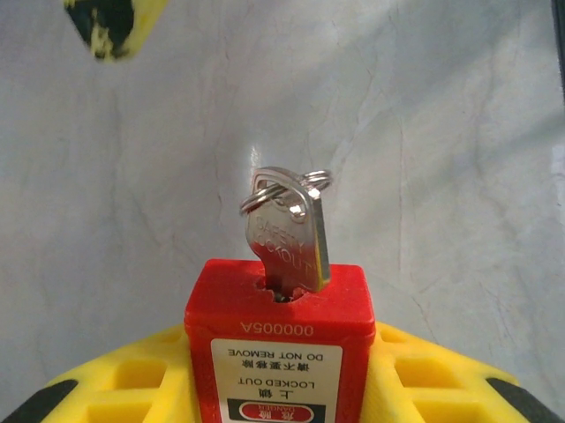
<question>What's the range from the camera to the red padlock located at (278,352) (mm)? Roughly is fine. Use a full sentence.</question>
<answer>From where the picture was taken, the red padlock located at (278,352) is about 69mm away.</answer>
<question>What's the range from the camera to the silver key located at (287,233) (mm)? Roughly is fine. Use a full sentence.</question>
<answer>From where the picture was taken, the silver key located at (287,233) is about 70mm away.</answer>
<question>What's the range from the camera to the spot at pixel (492,357) (mm)? Roughly is fine. Use a full sentence.</question>
<answer>From where the picture was taken, the spot at pixel (492,357) is about 189mm away.</answer>
<question>What's the range from the camera to the spot at pixel (419,95) (mm)? Roughly is fine. Use a full sentence.</question>
<answer>From where the picture was taken, the spot at pixel (419,95) is about 238mm away.</answer>
